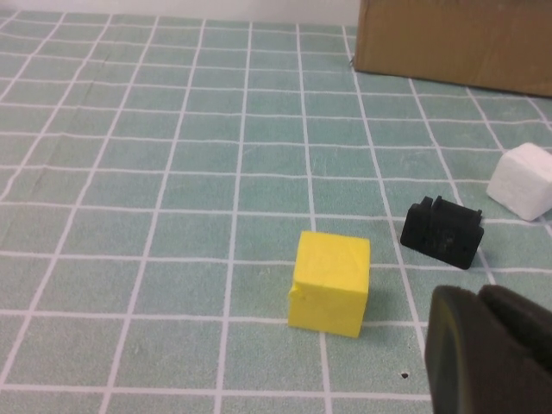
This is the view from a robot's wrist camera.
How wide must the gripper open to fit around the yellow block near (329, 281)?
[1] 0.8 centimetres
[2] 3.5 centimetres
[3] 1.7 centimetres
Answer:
2
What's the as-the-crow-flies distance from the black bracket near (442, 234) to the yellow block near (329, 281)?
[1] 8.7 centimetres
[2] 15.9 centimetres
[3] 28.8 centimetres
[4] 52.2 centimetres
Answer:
1
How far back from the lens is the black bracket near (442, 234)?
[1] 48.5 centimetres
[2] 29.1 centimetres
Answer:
2
